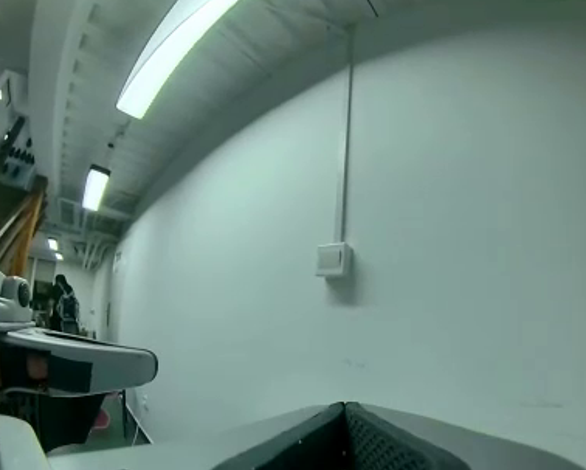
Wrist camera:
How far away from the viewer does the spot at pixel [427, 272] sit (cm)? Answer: 45.2 centimetres
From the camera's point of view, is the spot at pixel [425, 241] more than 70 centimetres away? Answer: no
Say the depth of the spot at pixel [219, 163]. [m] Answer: 1.377 metres
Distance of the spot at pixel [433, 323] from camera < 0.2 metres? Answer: no
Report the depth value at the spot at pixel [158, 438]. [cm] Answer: 120.0 centimetres
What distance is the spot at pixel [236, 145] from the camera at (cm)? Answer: 130.4 centimetres
